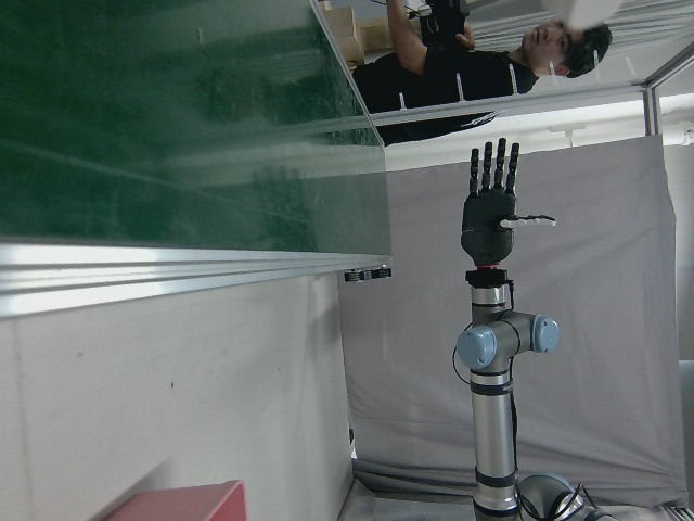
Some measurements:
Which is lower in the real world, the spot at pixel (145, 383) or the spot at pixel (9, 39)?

the spot at pixel (145, 383)

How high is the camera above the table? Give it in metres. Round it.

about 0.31 metres

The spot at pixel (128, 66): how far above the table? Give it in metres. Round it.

about 0.21 metres

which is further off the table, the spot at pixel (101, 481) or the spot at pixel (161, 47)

the spot at pixel (161, 47)

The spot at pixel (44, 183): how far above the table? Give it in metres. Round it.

about 0.21 metres

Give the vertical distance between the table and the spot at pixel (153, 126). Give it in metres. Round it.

about 0.21 metres

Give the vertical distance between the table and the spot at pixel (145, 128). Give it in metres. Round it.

about 0.21 metres

